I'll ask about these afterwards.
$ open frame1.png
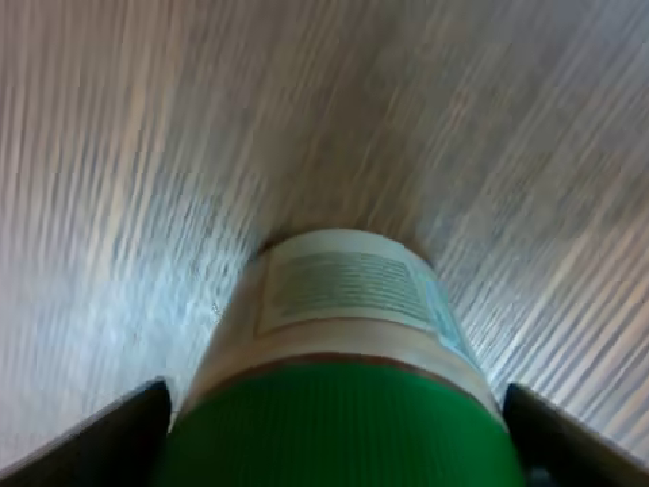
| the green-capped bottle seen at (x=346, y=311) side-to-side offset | Right by 0.1 in |
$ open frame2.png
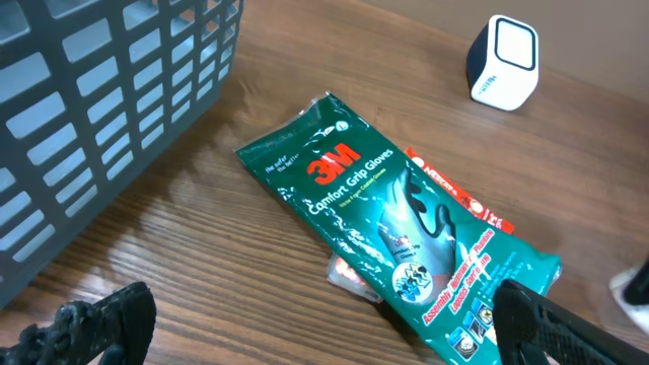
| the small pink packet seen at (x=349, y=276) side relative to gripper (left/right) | Right |
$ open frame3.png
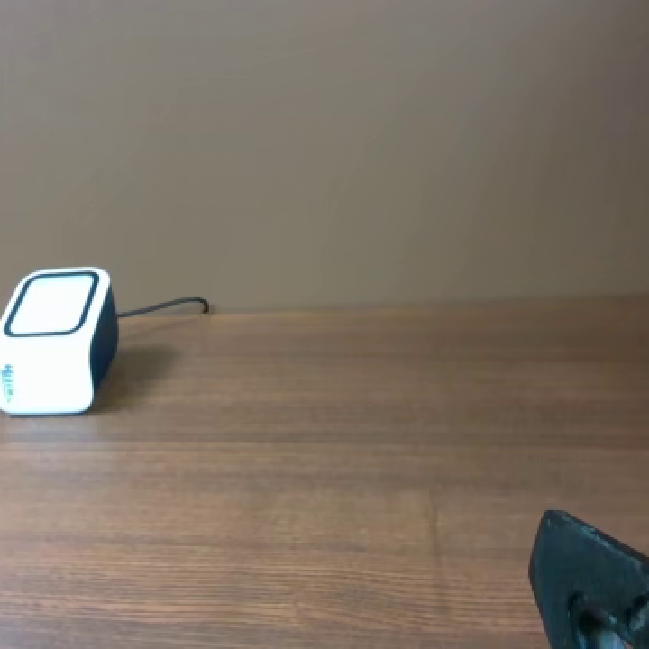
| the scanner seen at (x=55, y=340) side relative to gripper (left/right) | Left |
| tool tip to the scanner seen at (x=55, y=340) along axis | 13.8 in |
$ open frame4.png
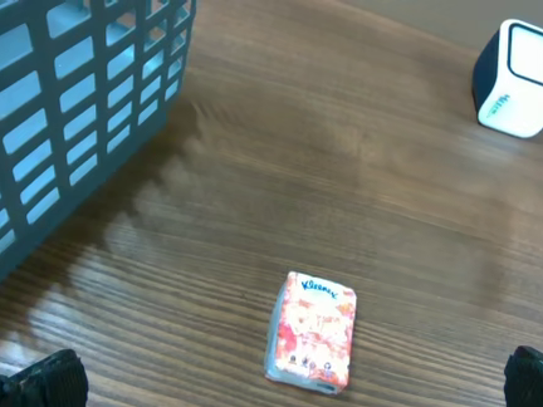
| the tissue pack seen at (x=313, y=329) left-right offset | Right by 0.4 in |
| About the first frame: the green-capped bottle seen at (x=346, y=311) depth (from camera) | 3.3 in |
